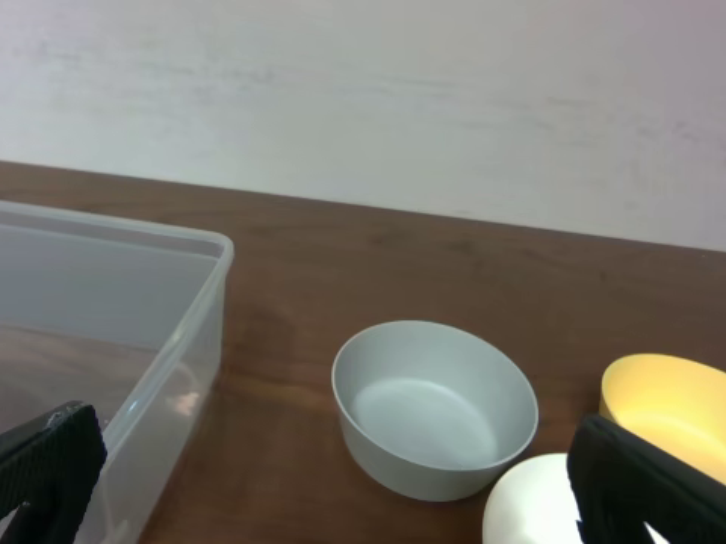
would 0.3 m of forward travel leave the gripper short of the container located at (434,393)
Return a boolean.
False

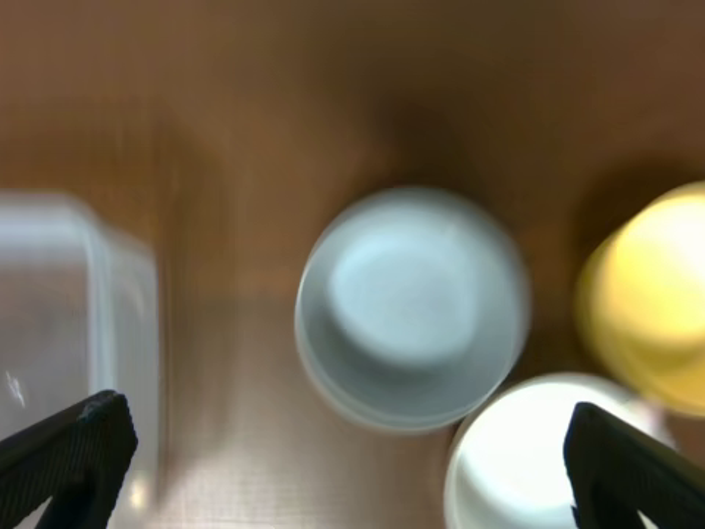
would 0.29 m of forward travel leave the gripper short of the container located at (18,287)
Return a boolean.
False

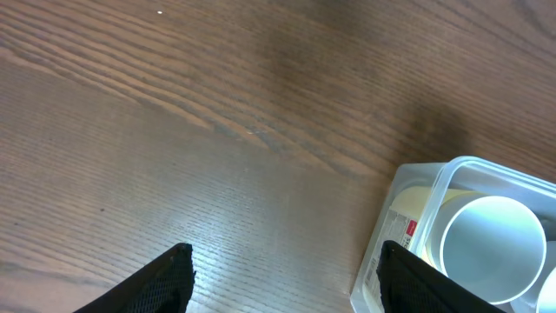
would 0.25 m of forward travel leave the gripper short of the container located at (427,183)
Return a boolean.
False

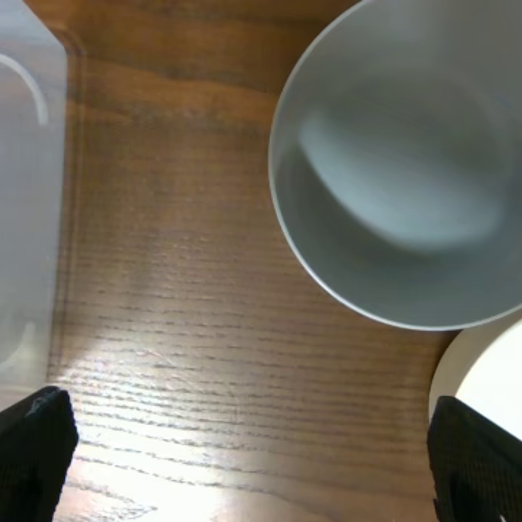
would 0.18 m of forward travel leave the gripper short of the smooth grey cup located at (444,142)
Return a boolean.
False

